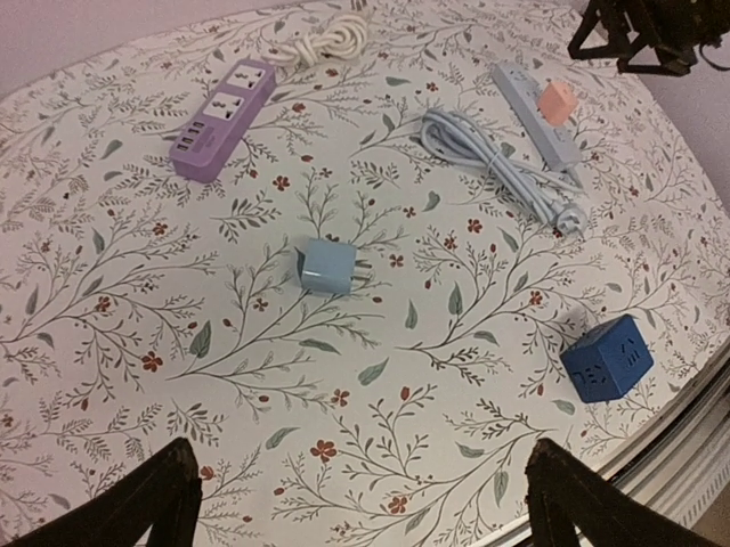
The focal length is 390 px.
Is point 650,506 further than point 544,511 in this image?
Yes

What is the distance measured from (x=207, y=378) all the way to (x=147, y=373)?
55 millimetres

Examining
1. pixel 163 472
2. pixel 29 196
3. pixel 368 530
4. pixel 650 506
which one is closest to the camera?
pixel 163 472

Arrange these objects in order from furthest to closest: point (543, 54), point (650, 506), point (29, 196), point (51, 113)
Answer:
point (543, 54) > point (51, 113) > point (29, 196) > point (650, 506)

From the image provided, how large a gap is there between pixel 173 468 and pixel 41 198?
16.60 inches

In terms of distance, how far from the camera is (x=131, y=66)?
1.357 ft

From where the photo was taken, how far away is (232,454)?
0.910 ft

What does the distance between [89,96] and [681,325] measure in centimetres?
82.0

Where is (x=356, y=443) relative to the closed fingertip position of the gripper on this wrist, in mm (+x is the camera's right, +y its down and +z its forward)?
(-4, 91, 201)

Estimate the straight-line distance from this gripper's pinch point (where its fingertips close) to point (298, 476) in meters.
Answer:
0.224

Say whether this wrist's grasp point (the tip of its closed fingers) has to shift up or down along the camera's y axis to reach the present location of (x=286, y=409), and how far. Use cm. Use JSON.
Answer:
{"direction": "down", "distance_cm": 6.3}

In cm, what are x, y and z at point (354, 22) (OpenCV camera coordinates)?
(-0.9, -31.2, 42.8)

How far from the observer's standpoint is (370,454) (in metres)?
0.292

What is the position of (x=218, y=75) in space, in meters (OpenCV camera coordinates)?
(-0.176, -0.236, 0.418)

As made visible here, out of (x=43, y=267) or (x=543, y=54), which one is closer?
(x=43, y=267)

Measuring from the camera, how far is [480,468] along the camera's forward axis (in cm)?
29.6

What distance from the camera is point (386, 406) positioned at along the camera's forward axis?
30.8 centimetres

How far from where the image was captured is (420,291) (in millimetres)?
349

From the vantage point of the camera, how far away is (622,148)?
47.4 cm

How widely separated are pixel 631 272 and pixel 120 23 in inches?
29.41

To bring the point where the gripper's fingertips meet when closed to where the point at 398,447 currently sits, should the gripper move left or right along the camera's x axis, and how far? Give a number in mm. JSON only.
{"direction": "right", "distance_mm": 30}

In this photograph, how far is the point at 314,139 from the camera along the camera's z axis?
0.397 metres

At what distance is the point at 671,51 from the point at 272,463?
49.4 cm

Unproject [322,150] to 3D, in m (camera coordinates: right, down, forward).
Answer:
(-0.041, -0.121, 0.392)

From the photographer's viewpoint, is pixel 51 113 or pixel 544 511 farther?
pixel 51 113

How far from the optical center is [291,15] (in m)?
0.479

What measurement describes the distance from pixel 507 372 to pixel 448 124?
0.820 feet
